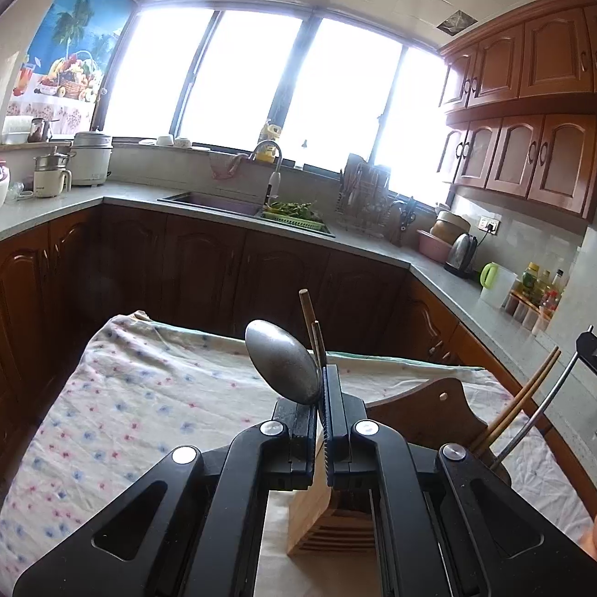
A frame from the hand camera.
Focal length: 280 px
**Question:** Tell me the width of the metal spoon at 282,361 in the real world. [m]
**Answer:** The metal spoon at 282,361 is approximately 0.02m in width.

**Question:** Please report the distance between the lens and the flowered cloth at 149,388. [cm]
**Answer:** The camera is separated from the flowered cloth at 149,388 by 30cm.

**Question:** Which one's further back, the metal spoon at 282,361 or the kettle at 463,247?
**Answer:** Of the metal spoon at 282,361 and the kettle at 463,247, the one with the larger depth is the kettle.

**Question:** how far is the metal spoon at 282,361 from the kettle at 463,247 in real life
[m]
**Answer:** As the crow flies, the kettle at 463,247 to the metal spoon at 282,361 is 1.44m.

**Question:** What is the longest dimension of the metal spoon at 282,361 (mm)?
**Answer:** The span of the metal spoon at 282,361 along its longest direction is 36mm.

